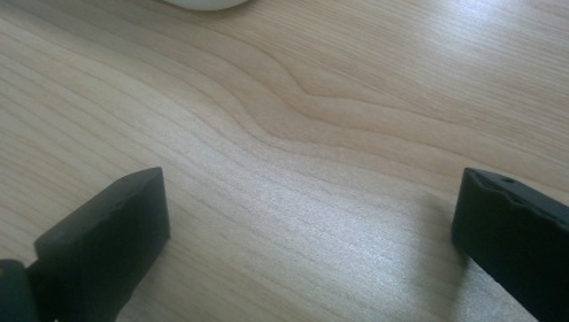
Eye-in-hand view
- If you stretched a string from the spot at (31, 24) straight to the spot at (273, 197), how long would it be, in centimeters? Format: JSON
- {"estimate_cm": 14.8}
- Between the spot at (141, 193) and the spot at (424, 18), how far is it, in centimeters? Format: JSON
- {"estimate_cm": 14.8}
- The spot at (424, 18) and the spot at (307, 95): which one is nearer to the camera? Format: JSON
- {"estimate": "spot at (307, 95)"}
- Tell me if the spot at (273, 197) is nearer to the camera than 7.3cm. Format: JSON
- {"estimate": false}
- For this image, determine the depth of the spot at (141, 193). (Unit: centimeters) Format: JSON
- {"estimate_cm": 7.2}
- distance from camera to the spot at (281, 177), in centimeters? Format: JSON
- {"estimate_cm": 10.6}
